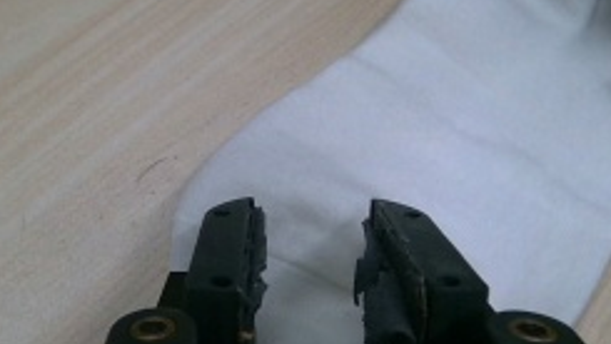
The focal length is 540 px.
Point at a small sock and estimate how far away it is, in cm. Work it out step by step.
Pixel: (497, 118)
Edges: (349, 55), (577, 313)
Size in pixels = sqrt((577 - 349)**2 + (313 - 55)**2) = 344 px
True size ~ 8.5 cm
Depth = focal length * true size / size in pixels = 540 * 8.5 / 344 = 13.3 cm
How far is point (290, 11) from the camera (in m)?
0.16
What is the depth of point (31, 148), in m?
0.13
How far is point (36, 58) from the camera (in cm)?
14.4
